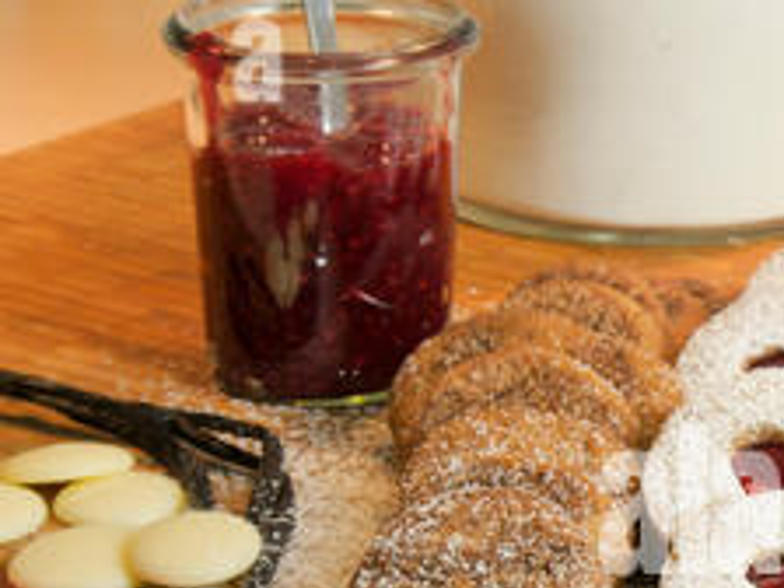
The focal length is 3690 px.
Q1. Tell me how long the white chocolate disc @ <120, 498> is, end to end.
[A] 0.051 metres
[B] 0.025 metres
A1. [B] 0.025 metres

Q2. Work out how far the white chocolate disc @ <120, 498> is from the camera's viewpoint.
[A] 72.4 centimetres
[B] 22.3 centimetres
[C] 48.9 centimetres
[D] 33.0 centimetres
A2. [A] 72.4 centimetres

